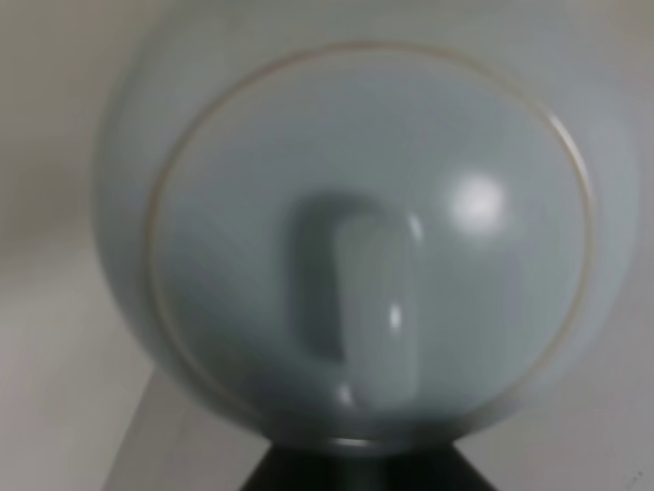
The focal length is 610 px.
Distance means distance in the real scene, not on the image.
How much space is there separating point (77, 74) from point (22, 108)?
18 millimetres

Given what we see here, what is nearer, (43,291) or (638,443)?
(43,291)

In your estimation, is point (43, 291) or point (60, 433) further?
point (60, 433)

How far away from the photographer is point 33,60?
0.505ft

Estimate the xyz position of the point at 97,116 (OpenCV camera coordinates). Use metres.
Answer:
(-0.068, -0.040, 0.184)

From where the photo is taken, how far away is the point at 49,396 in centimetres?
25.3

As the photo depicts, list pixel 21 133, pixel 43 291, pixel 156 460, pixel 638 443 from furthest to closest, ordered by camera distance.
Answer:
1. pixel 156 460
2. pixel 638 443
3. pixel 43 291
4. pixel 21 133

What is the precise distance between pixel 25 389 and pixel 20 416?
0.016m

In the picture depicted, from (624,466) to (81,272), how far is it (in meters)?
0.239

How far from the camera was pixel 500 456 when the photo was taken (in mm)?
278

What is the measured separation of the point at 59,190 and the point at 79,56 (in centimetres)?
4.3

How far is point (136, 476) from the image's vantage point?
1.077 ft

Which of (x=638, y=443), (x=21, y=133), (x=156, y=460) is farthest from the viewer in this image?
(x=156, y=460)

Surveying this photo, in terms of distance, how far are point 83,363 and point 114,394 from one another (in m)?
0.047

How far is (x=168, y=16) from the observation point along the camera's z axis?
0.187m

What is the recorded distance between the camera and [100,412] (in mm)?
300

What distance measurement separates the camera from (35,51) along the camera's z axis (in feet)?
0.502

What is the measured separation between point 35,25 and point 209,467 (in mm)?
235

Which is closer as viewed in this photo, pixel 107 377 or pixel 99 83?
pixel 99 83

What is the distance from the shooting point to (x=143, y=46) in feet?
0.606

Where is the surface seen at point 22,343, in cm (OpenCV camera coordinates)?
(-10.6, 3.2, 21.7)

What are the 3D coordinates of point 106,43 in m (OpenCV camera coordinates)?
(-0.061, -0.057, 0.172)

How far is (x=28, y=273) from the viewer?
198 mm
